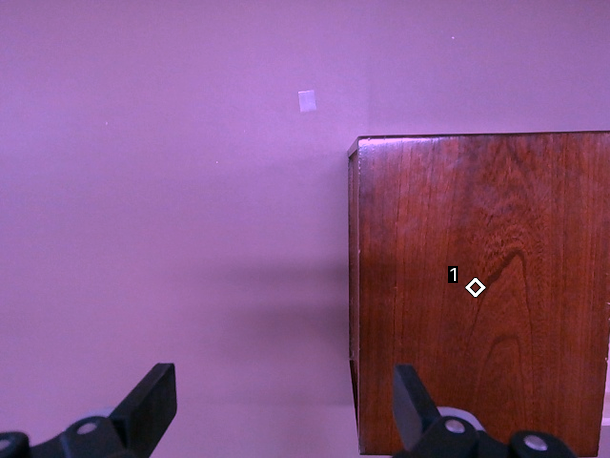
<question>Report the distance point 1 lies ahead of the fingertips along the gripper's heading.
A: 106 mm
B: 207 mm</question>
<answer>B</answer>
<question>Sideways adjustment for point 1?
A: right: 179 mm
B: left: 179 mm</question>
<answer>A</answer>
